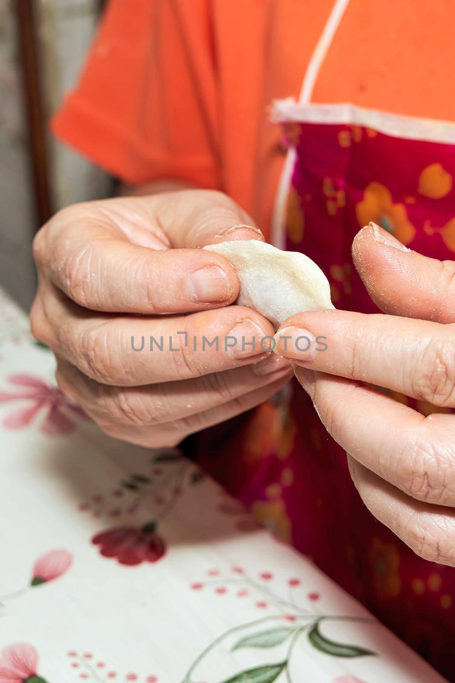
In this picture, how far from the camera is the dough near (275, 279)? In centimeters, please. 25.7
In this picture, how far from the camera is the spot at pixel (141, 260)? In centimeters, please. 26.1
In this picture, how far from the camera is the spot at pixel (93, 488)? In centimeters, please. 31.1
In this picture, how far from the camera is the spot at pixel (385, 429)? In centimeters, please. 22.6
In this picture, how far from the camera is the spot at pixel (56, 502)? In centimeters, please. 30.5
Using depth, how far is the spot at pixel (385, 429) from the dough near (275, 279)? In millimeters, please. 55
